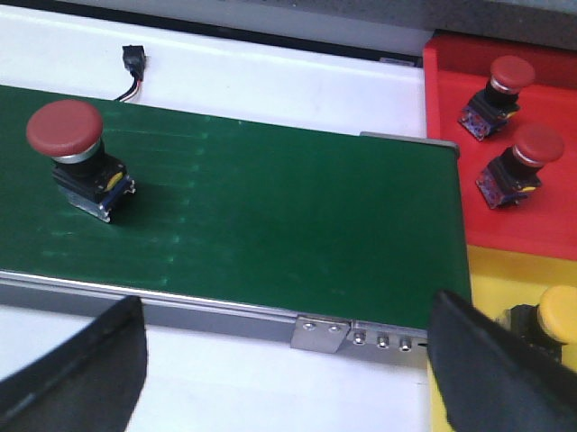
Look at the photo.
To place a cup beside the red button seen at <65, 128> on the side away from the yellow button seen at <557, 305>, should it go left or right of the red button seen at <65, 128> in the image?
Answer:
left
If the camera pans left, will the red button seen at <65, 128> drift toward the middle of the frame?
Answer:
yes
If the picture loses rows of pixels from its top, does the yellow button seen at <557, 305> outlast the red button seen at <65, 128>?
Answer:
yes
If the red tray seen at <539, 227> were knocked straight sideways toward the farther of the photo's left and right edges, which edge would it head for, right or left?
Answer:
left
